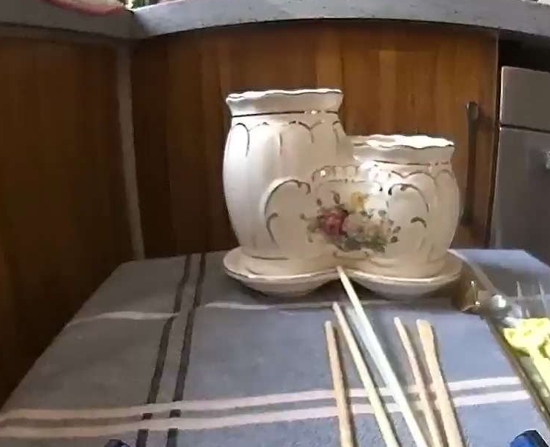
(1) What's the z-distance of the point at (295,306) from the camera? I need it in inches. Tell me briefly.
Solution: Looking through the camera, the point at (295,306) is about 12.8 in away.
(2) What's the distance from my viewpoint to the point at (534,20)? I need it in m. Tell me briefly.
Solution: The point at (534,20) sits 0.430 m from the camera.
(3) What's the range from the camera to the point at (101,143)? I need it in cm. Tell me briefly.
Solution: From the lens, the point at (101,143) is about 54.8 cm away.
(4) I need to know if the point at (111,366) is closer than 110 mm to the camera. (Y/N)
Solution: N
